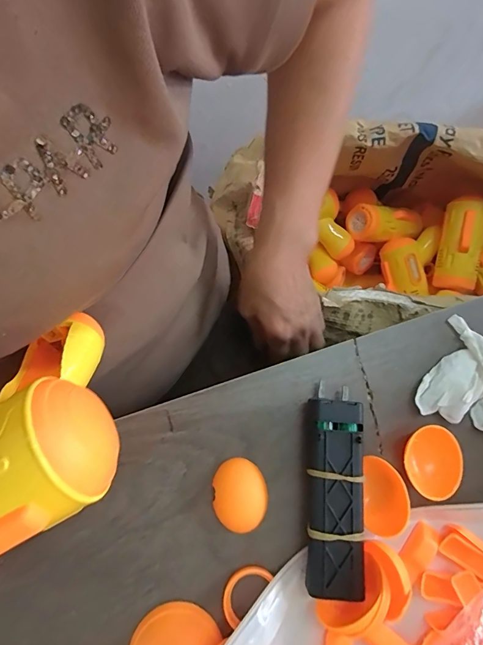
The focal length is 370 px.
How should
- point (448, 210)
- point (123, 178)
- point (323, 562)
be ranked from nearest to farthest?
point (123, 178), point (323, 562), point (448, 210)

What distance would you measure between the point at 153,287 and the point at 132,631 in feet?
0.697

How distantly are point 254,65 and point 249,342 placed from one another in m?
0.238

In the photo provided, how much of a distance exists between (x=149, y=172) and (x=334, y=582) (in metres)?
0.239

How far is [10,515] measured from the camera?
14.2 cm

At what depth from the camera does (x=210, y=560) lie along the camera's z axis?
0.232 meters

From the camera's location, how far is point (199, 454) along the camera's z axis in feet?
0.811

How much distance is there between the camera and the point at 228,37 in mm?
175

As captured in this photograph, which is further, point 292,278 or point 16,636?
point 292,278

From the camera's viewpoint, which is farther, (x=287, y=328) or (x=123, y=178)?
(x=287, y=328)

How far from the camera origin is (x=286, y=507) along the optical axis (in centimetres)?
24.1

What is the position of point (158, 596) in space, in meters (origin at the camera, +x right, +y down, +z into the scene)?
(-0.050, 0.165, 0.226)

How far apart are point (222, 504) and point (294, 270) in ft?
0.608

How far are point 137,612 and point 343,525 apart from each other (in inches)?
5.27

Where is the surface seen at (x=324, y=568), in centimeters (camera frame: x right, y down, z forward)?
(4.7, 14.1, 21.6)

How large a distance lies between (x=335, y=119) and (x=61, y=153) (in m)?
0.207

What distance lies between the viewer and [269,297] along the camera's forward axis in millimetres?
317

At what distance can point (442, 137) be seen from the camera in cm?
47.3

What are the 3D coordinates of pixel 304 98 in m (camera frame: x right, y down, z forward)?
(0.045, -0.162, 0.268)

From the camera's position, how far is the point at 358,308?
0.370 metres

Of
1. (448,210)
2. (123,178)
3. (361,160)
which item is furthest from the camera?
(448,210)

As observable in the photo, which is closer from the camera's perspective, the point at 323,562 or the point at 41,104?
the point at 41,104

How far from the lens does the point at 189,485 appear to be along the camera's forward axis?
242mm
